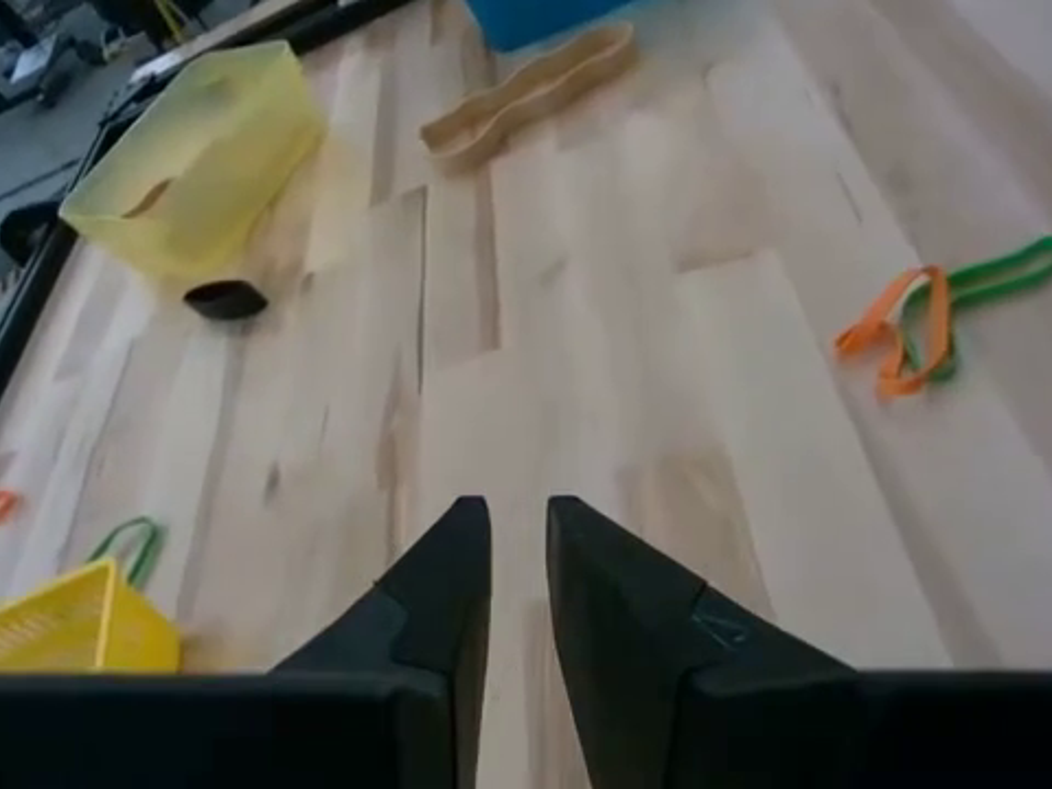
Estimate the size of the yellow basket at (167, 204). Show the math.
Real span ≈ 19.2 cm
Opposite edges: (122, 257), (299, 65)
Span in the image = √((299 − 122)² + (257 − 65)²) = 261 px
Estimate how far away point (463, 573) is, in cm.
7.8
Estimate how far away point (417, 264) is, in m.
0.415
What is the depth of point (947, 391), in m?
0.246
